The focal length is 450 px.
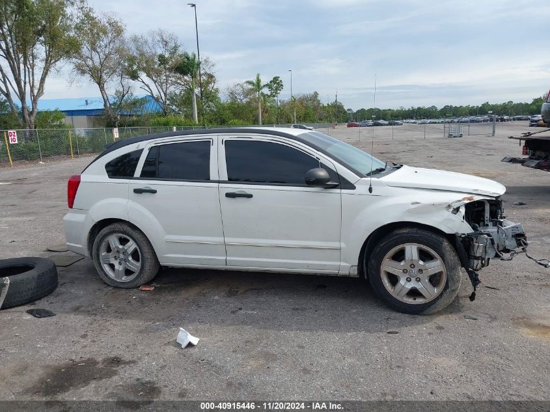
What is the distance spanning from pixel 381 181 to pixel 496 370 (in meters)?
1.88

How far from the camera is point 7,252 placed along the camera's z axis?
6910mm

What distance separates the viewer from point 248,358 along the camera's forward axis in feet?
11.9

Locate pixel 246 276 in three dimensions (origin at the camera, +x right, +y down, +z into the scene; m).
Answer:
(-0.35, 0.86, 5.54)

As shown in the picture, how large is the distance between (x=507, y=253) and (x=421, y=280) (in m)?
0.99

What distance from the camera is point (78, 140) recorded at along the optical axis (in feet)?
93.2

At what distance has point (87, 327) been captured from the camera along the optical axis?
4.30m

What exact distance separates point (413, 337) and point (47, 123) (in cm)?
3734

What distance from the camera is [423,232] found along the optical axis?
419 centimetres

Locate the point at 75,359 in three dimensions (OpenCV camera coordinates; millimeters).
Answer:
(-1634, 1256, 3713)

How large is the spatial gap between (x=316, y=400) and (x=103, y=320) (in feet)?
7.90

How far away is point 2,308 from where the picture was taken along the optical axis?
4.73 meters

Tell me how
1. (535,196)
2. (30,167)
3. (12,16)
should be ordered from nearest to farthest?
(535,196)
(30,167)
(12,16)

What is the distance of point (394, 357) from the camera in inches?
140

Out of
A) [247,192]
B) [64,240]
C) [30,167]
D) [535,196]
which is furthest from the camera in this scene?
[30,167]

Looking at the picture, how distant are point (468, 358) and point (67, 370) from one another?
313 centimetres

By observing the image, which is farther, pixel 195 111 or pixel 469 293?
pixel 195 111

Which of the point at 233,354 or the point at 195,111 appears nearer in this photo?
the point at 233,354

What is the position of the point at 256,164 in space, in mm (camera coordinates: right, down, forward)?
(-189, -426, 4715)

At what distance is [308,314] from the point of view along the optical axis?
4.41 metres

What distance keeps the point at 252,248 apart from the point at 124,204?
5.11 feet

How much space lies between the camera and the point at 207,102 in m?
58.8

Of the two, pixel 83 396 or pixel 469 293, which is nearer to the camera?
pixel 83 396
